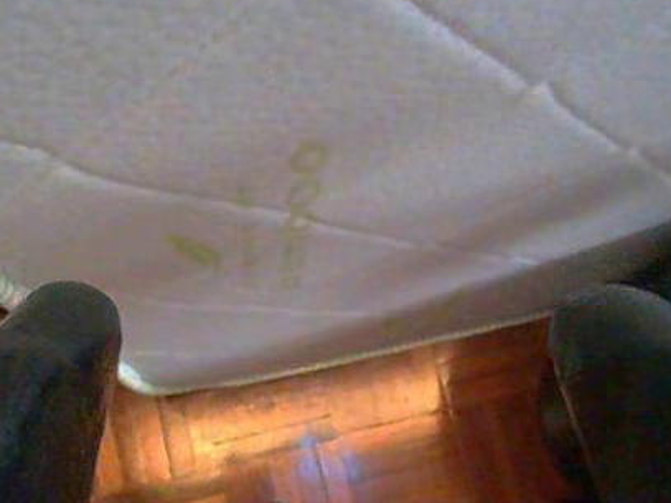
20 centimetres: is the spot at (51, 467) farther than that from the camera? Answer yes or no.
no
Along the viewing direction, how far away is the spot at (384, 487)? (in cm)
65.0 centimetres
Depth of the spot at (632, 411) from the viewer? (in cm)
8.2 centimetres
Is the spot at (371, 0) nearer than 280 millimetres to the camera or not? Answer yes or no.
yes
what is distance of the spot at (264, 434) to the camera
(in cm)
65.2 centimetres
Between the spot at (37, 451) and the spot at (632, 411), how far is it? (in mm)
69 millimetres
